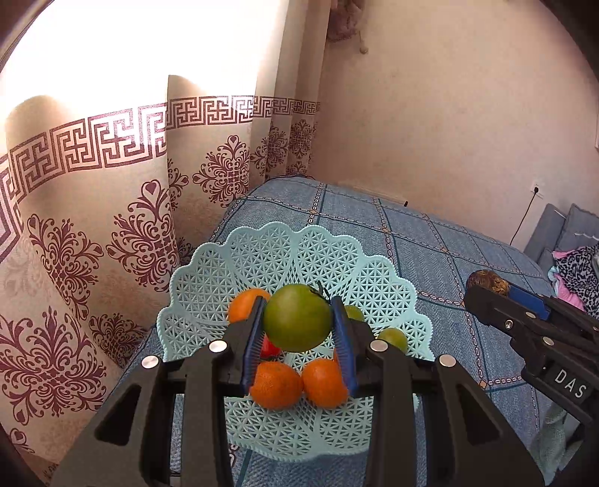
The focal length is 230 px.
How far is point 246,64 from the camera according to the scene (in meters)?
0.290

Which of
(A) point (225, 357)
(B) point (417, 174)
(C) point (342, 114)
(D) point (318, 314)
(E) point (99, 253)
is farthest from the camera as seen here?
(B) point (417, 174)

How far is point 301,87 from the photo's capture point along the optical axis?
638 mm

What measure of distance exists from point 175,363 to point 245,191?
15.45 inches

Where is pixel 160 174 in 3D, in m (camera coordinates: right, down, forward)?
(-0.128, -0.068, 0.182)

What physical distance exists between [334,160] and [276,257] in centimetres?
105.9

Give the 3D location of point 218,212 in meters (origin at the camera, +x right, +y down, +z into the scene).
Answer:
(-0.148, -0.065, 0.416)

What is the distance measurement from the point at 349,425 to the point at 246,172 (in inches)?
16.25

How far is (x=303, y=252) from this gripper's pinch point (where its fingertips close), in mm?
124

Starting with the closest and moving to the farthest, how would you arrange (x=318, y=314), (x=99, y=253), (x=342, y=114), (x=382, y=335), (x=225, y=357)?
(x=225, y=357) → (x=318, y=314) → (x=382, y=335) → (x=99, y=253) → (x=342, y=114)

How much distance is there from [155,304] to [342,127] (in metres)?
1.135

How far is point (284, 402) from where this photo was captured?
13.1 centimetres

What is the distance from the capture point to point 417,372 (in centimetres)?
6.6

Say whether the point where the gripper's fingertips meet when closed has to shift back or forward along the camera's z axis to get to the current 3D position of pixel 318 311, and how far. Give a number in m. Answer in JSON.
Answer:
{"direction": "back", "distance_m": 0.026}

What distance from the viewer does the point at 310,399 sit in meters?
0.144

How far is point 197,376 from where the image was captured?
60mm

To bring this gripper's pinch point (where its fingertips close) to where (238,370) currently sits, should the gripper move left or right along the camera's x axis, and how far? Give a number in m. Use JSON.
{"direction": "left", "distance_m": 0.020}

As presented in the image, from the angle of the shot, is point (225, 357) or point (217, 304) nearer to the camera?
point (225, 357)

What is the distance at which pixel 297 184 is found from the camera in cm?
46.9

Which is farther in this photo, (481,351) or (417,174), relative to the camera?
(417,174)

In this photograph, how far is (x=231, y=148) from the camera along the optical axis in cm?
35.5

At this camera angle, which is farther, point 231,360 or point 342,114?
point 342,114

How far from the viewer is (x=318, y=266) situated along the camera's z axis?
0.250m

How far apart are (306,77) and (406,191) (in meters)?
0.841

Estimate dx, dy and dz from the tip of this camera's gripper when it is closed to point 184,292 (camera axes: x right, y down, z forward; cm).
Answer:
(-9.0, 0.3, 3.8)

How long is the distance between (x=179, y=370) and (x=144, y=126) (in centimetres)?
18.3

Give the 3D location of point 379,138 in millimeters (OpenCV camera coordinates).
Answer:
(426, -559, 1045)
